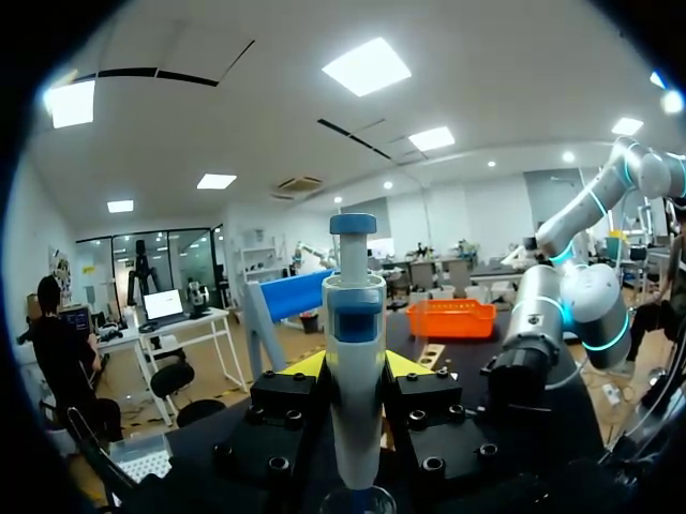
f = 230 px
Give me the range from the camera to the spot at (539,213). Roughly is fine. Spell it out.
=> Three hundred eighty-three centimetres
is the spot at (280,115) further away than 120 centimetres from cam
(yes/no)
=> Yes
Range to the spot at (430,147)? Roughly is fine. Spell it out.
=> Three hundred nine centimetres
Identify whichever of the spot at (219,247) and the spot at (531,209) lies farther from the camera.
=> The spot at (219,247)
How big is the depth gap between the spot at (539,192) and the spot at (415,147)? Roughly is fine. Spell it out.
=> Fifty-six centimetres
Based on this photo, what's the distance between the spot at (531,209) and the spot at (280,115)? Roughly is fine. Spell it out.
=> Five hundred twenty-five centimetres
Could you work out the distance between the spot at (219,247) and the spot at (430,147)? Roughly is fine. Spell it out.
=> Five hundred thirty-six centimetres
What distance is there between the spot at (415,147) and the spot at (539,213)? Roughly is fine. Spell it out.
=> Three hundred forty-one centimetres
